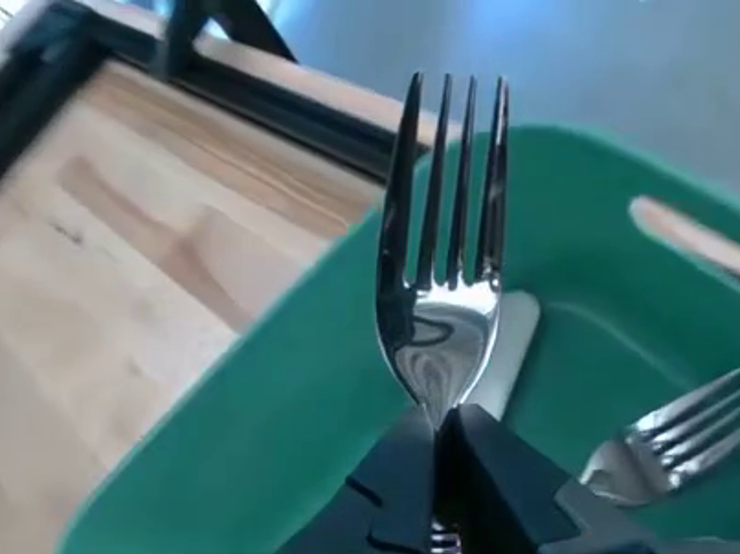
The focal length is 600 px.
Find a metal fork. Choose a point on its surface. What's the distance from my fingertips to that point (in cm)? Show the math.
Where the fingertips would meet: at (442, 433), depth ≈ 10.9 cm
Metal fork: at (682, 439), depth ≈ 18.0 cm
Forward = object depth - fingertip depth = 18.0 - 10.9 = 7.1 cm
Right of the fingertips ≈ 7.9 cm
Down from the fingertips ≈ 1.4 cm
Total distance = sqrt(forward^2 + right^2 + down^2) = sqrt(7.1^2 + 7.9^2 + 1.4^2) = 10.7 cm
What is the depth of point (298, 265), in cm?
28.2
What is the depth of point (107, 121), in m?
0.392
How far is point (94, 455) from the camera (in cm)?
28.2
